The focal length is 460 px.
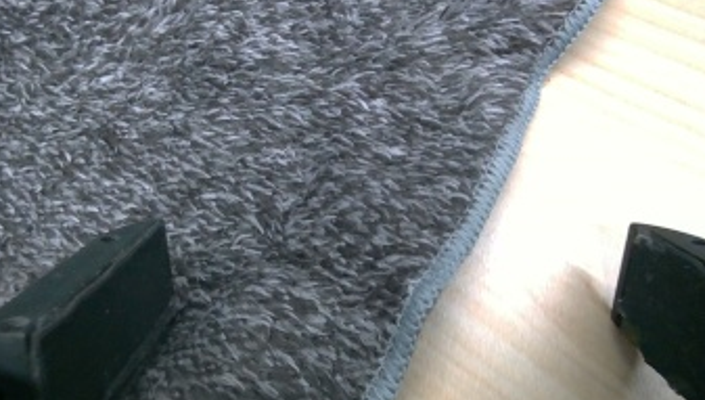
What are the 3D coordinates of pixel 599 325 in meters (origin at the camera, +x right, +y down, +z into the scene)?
(0.052, 0.026, 0.094)

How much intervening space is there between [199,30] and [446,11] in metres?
0.064

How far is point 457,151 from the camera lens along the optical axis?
9.8cm

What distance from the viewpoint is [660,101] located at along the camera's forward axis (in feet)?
0.389

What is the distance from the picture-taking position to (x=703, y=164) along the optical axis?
11.0cm

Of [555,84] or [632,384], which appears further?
[555,84]

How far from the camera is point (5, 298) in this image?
0.287 feet

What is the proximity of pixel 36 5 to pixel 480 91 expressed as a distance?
123mm

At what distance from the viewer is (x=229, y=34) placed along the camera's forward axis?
11.6cm

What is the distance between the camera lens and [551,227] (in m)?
0.104

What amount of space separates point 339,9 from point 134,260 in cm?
8.2

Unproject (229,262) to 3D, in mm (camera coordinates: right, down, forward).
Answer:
(-25, 13, 90)

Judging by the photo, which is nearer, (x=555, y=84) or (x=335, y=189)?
(x=335, y=189)

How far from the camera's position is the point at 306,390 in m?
0.079

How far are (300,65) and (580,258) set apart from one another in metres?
0.078

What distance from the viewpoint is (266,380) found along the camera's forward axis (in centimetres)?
7.9

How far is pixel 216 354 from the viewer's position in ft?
0.268

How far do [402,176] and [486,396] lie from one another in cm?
4.7

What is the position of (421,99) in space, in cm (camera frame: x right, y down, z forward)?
(1.6, -2.3, 10.4)

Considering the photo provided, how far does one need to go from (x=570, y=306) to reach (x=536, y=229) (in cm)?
1.8

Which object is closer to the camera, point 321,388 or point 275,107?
point 321,388
